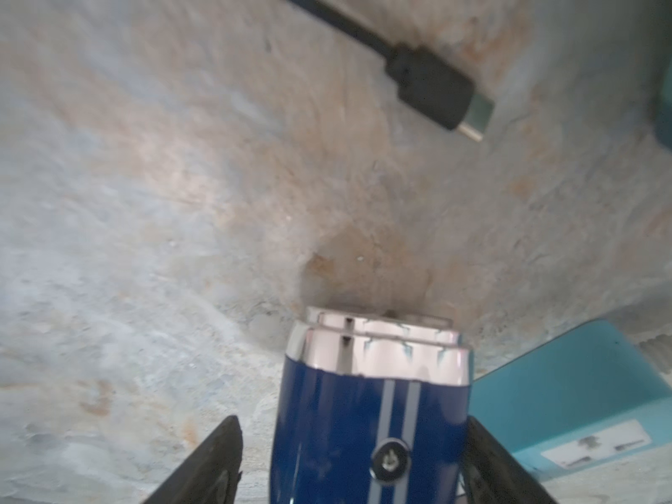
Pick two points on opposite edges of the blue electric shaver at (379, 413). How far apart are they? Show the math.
Physical span: about 5.3 cm
Edge pixels: (278, 404), (466, 421)
Span in the image = sqrt((466 - 278)^2 + (421 - 404)^2) = 189 px
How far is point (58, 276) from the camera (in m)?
0.082
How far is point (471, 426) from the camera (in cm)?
8.3
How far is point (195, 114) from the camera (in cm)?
6.0
